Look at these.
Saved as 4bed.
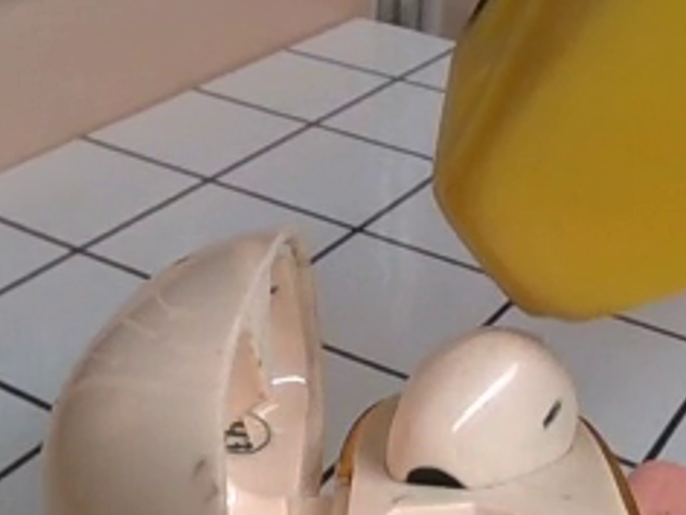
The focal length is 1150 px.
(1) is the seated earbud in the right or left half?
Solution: Right
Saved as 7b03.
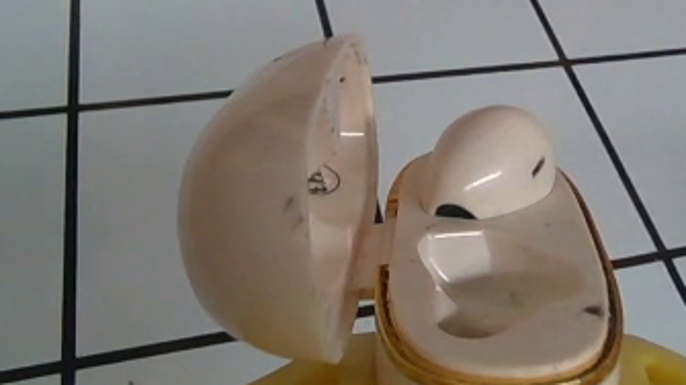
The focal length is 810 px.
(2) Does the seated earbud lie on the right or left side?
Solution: Right
